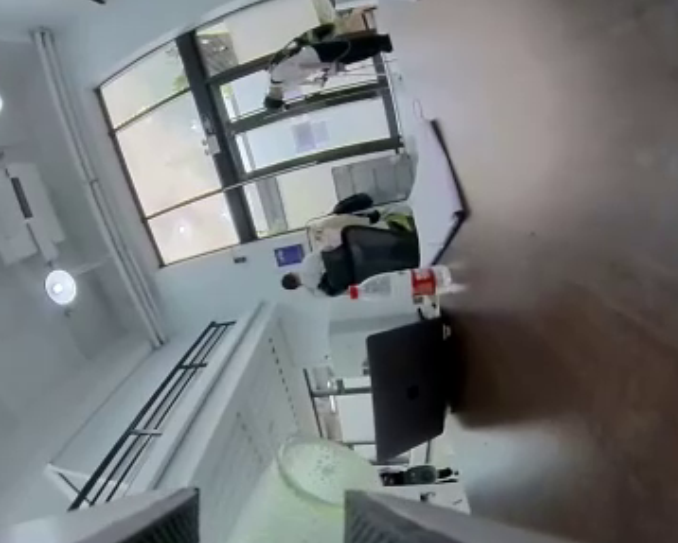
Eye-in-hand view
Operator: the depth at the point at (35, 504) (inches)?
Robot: Its depth is about 57.1 inches.
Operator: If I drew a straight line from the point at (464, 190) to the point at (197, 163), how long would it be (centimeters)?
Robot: It comes to 462.5 centimeters.
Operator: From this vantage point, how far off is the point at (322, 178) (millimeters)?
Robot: That's 4262 millimeters.
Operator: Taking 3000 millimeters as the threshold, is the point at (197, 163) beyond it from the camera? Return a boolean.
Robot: True
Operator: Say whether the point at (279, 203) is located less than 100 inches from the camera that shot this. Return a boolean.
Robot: False
